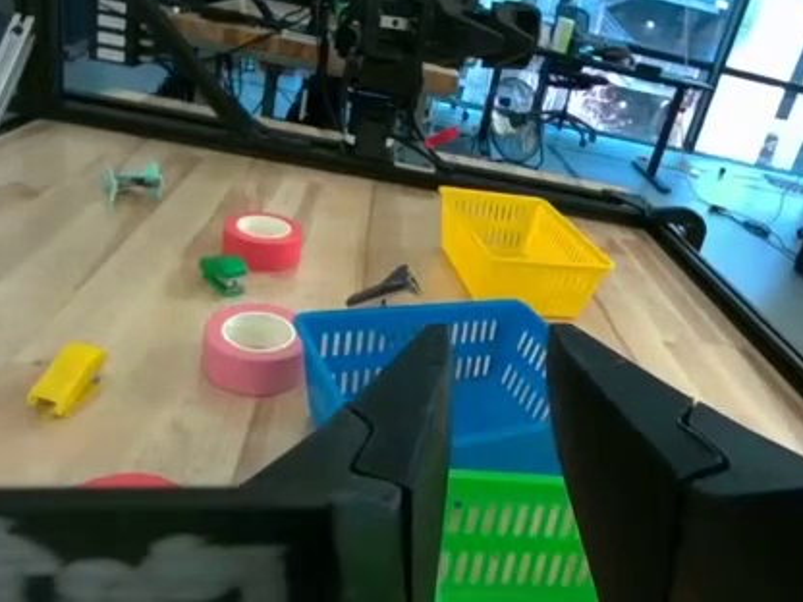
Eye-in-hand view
(1) To bring the pink tape roll @ 244,348 within the gripper's grasp, should the gripper travel toward the camera image's left side?
Solution: yes
(2) If the red roll @ 265,236 swapped spots with whatever lies at the centre of the frame, would the red roll @ 265,236 head right or left?
Solution: right
(3) If the goal is to get the red roll @ 265,236 farther from the photo's vertical midline, should I tap its right or left side?
Solution: right
(4) Suppose you tipped the photo onto its side so its top edge faced right. Which of the red roll @ 265,236 or the pink tape roll @ 244,348 would sit nearer the right edge?
Solution: the red roll
(5) If the pink tape roll @ 244,348 were slid straight up to the top edge of the photo, would it still be in the right half?
Solution: no
